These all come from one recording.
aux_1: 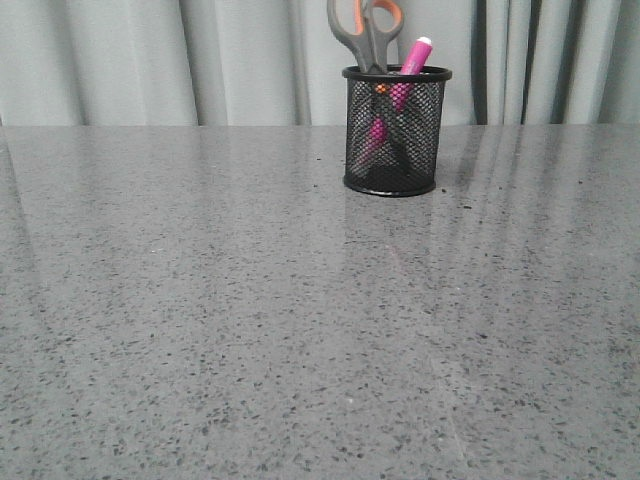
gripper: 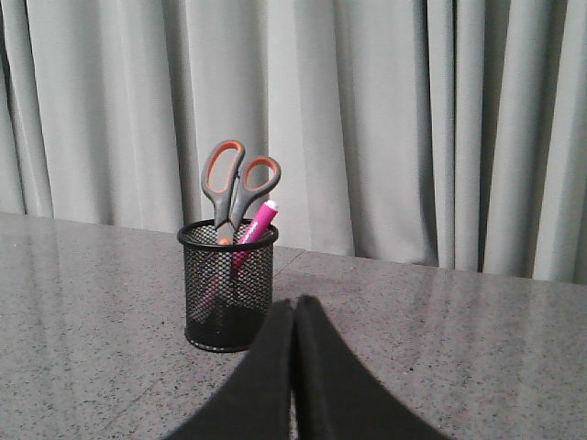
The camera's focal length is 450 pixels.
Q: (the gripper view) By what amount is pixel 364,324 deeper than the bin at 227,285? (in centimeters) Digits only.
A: 5.8
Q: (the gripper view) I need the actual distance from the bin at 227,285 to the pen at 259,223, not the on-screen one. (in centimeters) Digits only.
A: 7.1
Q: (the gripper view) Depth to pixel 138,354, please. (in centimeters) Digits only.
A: 38.2
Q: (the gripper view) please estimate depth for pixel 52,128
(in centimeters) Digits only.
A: 77.7
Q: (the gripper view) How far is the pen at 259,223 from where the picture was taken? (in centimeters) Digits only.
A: 42.4
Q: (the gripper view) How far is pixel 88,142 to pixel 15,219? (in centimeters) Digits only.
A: 20.1
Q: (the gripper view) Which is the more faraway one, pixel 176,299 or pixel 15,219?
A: pixel 15,219
